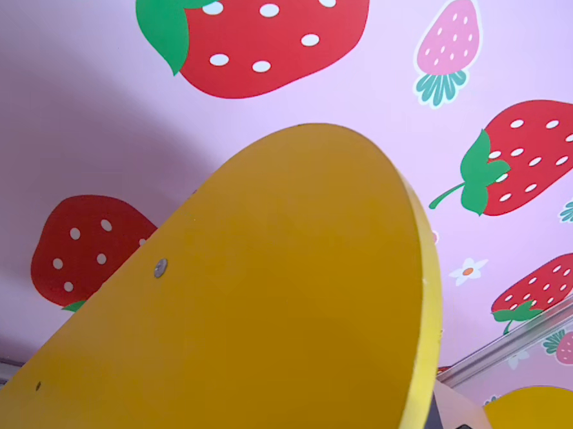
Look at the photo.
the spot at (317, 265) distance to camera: 15.6 cm
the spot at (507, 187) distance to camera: 56.0 cm
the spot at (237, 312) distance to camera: 17.7 cm
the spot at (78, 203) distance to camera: 46.2 cm
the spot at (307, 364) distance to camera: 13.7 cm
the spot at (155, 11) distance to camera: 36.7 cm
